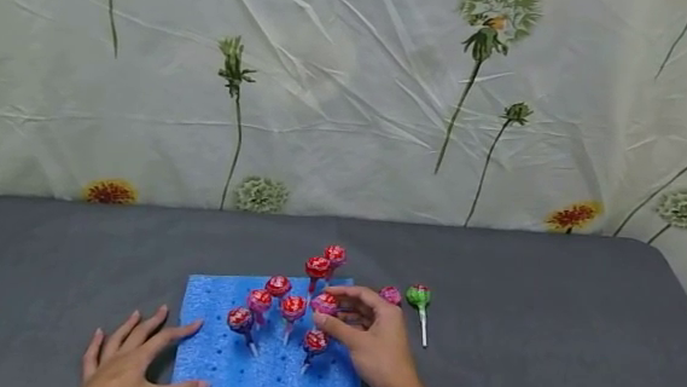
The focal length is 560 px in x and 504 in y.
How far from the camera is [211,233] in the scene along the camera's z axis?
72.7 cm

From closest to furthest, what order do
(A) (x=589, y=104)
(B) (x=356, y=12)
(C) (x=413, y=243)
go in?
1. (B) (x=356, y=12)
2. (A) (x=589, y=104)
3. (C) (x=413, y=243)

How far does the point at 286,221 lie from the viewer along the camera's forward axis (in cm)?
76.2

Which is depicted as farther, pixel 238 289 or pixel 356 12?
pixel 238 289

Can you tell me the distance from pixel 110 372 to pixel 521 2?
55.1 centimetres

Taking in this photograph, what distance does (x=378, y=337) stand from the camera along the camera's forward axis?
1.767ft

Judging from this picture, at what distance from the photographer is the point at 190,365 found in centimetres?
57.6

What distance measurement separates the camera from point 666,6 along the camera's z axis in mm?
580

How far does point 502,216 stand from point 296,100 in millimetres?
339

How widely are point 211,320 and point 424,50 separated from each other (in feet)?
1.283

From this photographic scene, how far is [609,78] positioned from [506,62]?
0.114 m

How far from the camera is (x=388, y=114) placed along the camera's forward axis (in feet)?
2.165

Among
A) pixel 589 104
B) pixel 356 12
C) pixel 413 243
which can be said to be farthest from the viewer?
pixel 413 243

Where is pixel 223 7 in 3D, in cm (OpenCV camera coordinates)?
(-12.0, -20.7, 55.2)

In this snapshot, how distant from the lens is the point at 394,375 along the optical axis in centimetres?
52.0

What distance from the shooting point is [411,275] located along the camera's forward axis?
713 mm

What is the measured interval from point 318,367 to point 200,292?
161 millimetres

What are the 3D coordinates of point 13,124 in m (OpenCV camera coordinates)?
(-0.380, -0.088, 0.649)

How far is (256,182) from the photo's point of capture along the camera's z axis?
0.728 metres

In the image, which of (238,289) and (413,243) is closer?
(238,289)

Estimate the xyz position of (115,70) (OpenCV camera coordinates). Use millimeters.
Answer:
(-245, -147, 601)

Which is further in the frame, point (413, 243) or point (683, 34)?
point (413, 243)

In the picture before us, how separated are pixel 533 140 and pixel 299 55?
0.304 m
